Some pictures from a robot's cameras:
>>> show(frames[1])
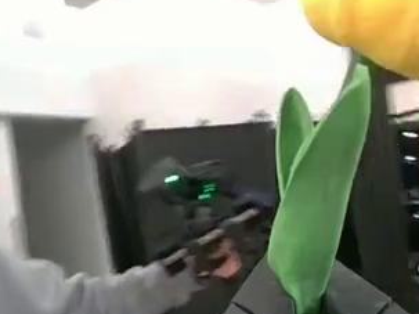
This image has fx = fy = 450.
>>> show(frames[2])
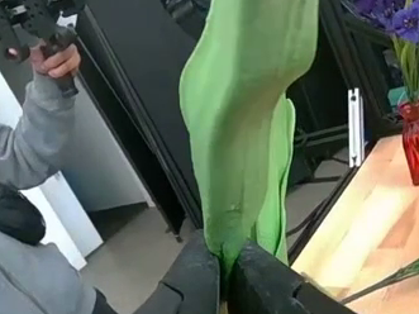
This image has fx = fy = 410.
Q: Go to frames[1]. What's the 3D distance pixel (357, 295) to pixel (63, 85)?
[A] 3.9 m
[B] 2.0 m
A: A
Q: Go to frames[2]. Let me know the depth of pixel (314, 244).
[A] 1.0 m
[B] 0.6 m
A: B
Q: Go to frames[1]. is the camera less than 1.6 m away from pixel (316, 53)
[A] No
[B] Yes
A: A
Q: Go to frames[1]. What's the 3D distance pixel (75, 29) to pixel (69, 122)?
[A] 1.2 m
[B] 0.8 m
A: B
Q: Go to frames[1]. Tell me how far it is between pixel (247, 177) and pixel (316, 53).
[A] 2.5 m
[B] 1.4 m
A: B
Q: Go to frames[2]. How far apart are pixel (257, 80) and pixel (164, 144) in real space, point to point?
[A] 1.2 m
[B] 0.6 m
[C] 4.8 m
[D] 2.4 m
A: D
